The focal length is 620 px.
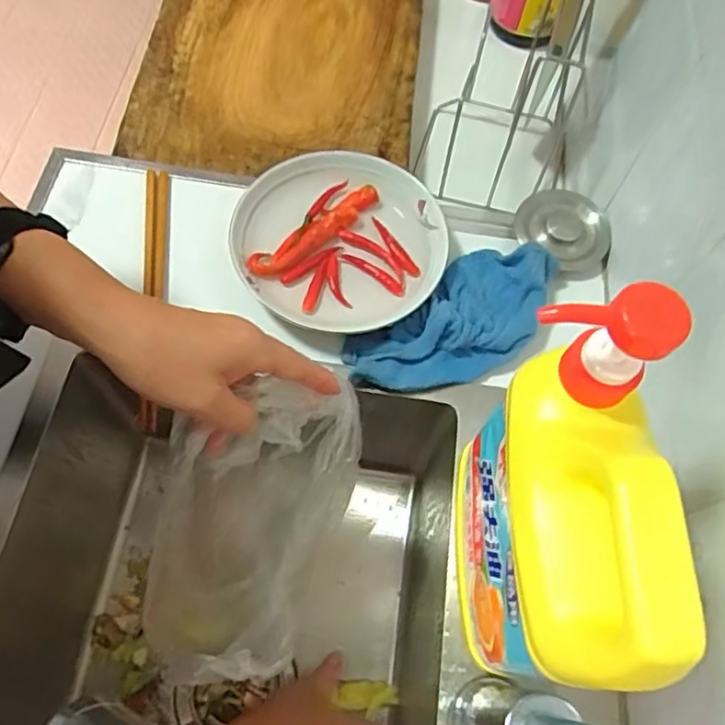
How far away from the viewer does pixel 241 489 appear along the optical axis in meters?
0.448

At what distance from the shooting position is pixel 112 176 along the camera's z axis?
568 mm

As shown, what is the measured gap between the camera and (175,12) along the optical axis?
72.6 centimetres

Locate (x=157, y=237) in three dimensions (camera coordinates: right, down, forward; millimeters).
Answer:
(-193, -117, 582)

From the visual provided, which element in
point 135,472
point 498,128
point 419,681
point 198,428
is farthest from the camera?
point 498,128

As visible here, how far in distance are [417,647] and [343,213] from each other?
1.313 feet

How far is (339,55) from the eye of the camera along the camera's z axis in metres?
0.737

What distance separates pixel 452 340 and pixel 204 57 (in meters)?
0.484

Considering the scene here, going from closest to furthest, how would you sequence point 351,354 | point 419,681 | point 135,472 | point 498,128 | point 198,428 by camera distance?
1. point 198,428
2. point 351,354
3. point 419,681
4. point 135,472
5. point 498,128

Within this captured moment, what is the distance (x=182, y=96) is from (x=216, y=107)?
0.125 feet

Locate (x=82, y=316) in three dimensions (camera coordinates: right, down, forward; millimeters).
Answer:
(-143, -24, 316)

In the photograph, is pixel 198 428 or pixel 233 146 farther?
pixel 233 146

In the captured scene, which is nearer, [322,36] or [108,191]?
[108,191]

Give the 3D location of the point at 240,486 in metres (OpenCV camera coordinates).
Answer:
(-0.088, 0.089, 0.447)

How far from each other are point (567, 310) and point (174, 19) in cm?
68.2

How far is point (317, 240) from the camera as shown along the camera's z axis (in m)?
0.523

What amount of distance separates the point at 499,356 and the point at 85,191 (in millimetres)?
404

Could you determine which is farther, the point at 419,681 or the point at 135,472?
the point at 135,472

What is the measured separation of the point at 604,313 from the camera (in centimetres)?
23.6

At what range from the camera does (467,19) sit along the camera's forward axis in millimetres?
866

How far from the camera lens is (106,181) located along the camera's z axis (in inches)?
22.41

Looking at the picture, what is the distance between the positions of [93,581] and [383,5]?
0.735 metres

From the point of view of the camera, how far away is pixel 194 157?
64.5 centimetres
